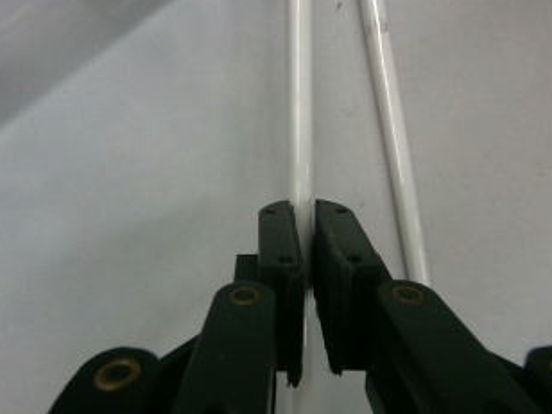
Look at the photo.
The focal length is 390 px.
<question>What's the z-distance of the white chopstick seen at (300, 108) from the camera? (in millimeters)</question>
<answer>approx. 123 millimeters</answer>
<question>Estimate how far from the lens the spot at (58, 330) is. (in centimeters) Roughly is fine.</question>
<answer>approx. 11 centimeters</answer>
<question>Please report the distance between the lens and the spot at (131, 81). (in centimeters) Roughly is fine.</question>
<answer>approx. 12 centimeters</answer>
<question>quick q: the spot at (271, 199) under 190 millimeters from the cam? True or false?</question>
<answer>true</answer>
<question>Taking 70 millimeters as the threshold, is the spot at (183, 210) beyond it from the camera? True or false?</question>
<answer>true</answer>
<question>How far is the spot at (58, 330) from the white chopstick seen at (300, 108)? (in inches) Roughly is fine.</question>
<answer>approx. 4 inches</answer>
